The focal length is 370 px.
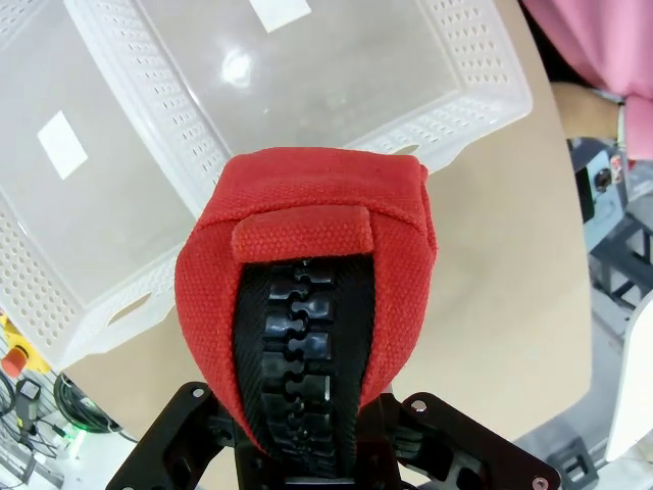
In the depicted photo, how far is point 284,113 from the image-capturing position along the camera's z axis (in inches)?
10.16

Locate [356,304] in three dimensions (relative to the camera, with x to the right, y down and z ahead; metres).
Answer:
(0.006, 0.010, 0.071)

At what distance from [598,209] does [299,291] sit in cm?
108.9

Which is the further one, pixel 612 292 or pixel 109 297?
pixel 612 292

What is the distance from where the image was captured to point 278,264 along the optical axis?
74mm

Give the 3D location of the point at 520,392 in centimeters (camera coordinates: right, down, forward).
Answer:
(25.7, 18.8, 42.1)

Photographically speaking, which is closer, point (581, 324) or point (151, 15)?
point (151, 15)

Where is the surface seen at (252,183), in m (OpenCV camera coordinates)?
(-0.018, -0.017, 0.090)

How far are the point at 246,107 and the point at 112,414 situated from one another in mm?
398

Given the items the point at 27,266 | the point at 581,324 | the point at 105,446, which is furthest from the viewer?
the point at 105,446

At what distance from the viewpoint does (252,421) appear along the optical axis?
0.073 m

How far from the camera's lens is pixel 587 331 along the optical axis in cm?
38.9

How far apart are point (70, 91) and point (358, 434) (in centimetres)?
31.1

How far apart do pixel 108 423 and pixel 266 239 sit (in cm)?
66.4

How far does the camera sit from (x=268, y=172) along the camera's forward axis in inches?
3.76

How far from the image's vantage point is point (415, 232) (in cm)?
8.0

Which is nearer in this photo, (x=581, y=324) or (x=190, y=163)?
(x=190, y=163)

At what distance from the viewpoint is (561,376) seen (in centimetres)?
42.1

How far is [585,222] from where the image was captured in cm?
84.6

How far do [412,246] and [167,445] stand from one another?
0.077 metres

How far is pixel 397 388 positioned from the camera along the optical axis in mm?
388

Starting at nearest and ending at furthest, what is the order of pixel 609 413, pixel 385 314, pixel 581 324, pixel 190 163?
1. pixel 385 314
2. pixel 190 163
3. pixel 581 324
4. pixel 609 413

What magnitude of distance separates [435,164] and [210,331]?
176 millimetres
